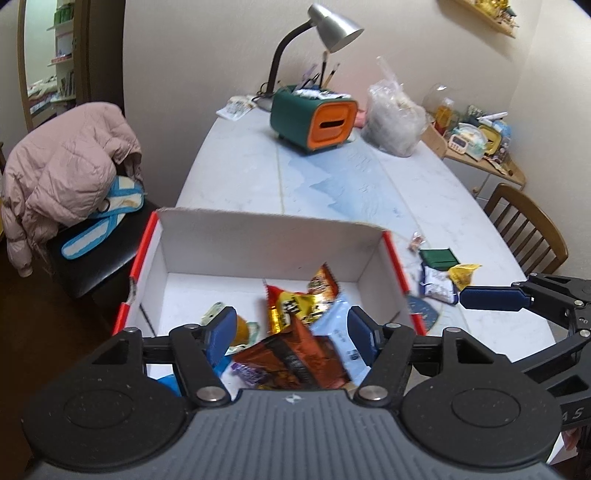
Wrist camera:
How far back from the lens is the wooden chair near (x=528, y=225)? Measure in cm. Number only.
87.4
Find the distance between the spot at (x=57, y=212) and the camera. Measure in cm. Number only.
58.9
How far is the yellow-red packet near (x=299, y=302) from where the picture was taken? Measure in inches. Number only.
11.7
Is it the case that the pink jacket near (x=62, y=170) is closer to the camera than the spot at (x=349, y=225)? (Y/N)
N
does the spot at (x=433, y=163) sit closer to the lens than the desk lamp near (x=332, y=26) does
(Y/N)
N
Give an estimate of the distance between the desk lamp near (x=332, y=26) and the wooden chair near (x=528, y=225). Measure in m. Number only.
1.099
